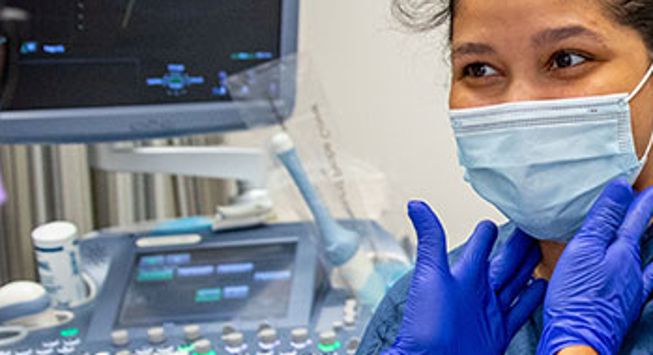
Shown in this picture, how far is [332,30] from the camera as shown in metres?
2.83

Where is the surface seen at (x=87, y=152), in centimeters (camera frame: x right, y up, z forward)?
(-54, 6, 249)

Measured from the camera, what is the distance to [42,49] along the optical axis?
186cm

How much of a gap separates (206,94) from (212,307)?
394 mm

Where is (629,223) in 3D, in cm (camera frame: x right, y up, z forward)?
(33, -5, 114)

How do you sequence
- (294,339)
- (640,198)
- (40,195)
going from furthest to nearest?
(40,195), (294,339), (640,198)

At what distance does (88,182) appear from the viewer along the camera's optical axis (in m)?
2.54

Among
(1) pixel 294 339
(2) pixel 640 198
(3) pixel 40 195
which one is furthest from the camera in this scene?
(3) pixel 40 195

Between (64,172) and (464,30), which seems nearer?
(464,30)

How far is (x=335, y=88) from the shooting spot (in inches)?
112

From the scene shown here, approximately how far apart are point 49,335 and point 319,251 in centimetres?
47

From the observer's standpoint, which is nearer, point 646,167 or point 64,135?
point 646,167

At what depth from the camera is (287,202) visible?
82.3 inches

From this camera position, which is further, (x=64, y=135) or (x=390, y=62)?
(x=390, y=62)

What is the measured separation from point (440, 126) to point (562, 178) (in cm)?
152

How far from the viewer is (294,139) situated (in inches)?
76.8

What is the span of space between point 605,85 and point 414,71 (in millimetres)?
1545

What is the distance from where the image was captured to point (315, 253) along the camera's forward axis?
1.95 metres

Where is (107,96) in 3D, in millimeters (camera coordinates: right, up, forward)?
(-382, 144, 1910)

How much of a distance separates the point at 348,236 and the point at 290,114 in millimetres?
260

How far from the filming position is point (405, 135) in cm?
276

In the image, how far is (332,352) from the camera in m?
1.67

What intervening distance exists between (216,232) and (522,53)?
0.97m
